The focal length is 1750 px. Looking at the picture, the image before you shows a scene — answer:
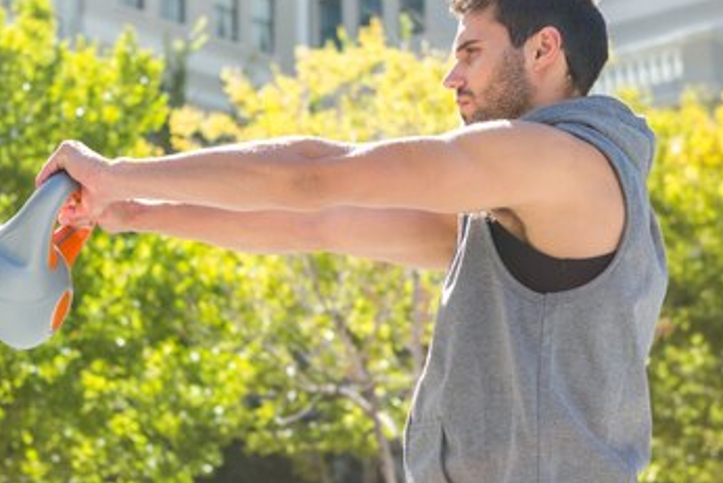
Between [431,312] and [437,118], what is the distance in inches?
87.9

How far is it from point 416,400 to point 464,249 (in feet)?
0.92

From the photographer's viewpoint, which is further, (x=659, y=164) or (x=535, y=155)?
(x=659, y=164)

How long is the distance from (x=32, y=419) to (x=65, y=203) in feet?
51.9

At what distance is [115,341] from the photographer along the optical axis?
19.4 m

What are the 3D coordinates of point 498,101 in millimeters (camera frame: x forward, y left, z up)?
(3166, -246, 252)

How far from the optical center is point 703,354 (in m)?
20.2

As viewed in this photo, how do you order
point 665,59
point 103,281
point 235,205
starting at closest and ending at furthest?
point 235,205 → point 103,281 → point 665,59

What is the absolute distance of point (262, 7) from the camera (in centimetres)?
4137

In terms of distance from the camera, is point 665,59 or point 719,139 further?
point 665,59

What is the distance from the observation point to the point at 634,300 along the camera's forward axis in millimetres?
3053

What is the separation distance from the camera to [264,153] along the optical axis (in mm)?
2787

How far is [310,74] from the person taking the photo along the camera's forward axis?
69.3ft

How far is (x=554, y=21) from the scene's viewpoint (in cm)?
314

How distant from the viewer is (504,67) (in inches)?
124

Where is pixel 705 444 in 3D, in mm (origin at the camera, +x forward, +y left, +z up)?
(21002, -4107, -2422)

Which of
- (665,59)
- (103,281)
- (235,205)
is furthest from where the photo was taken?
(665,59)

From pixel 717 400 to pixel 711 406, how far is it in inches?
9.4

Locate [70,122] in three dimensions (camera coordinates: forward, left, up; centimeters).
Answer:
(2069, 344, 141)

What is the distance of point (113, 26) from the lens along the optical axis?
3692 cm

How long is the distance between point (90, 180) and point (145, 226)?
1.19 ft

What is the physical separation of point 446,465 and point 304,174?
592 mm
